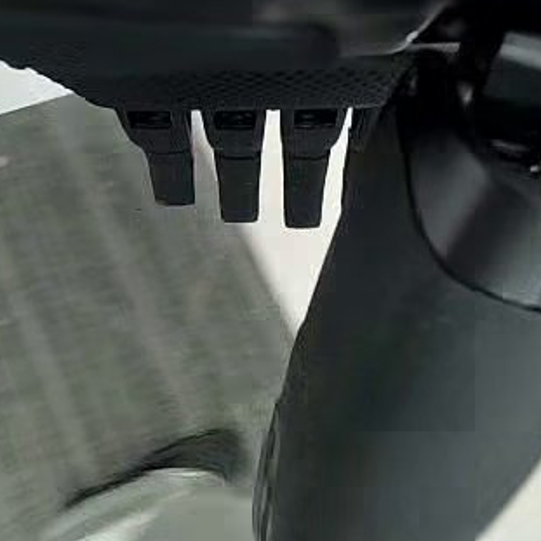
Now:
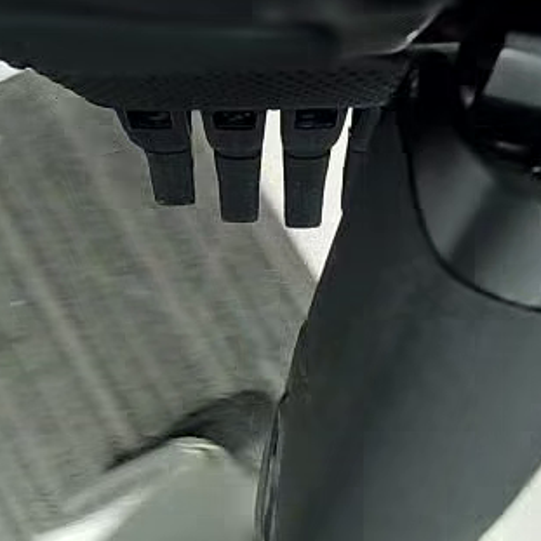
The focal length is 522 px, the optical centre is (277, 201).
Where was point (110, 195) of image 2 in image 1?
[104, 227]
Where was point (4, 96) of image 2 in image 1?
[16, 124]
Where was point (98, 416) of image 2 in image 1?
[63, 447]
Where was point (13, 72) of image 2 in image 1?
[28, 103]
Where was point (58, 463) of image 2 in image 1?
[14, 494]
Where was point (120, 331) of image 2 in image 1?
[97, 360]
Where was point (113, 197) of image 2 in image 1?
[108, 229]
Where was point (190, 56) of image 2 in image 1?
on the gripper
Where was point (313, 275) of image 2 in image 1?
[290, 322]
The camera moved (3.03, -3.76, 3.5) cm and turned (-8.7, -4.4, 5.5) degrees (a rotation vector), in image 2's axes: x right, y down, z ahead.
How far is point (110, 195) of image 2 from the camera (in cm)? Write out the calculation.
Same point in image 1: (104, 227)
Lens distortion: small
Without the rotation = (104, 227) rotated by (8.7, 4.4, -5.5) degrees = (147, 162)
Disparity in x = 147 - 110 = 37 px
Pixels from centre = 147 - 277 = -130 px
Depth = (focal length * move right - pixels from centre * move ahead) / disparity = (522 * 3.03 - (-130) * 3.5) / 37 = (1581.66 - (-455)) / 37 = 2036.66 / 37 = 55.0 cm
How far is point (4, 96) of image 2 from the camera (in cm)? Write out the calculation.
Same point in image 1: (16, 124)
Lens distortion: small
Without the rotation = (16, 124) rotated by (8.7, 4.4, -5.5) degrees = (48, 69)
Disparity in x = 48 - 4 = 44 px
Pixels from centre = 48 - 277 = -229 px
Depth = (focal length * move right - pixels from centre * move ahead) / disparity = (522 * 3.03 - (-229) * 3.5) / 44 = (1581.66 - (-801.5)) / 44 = 2383.16 / 44 = 54.2 cm
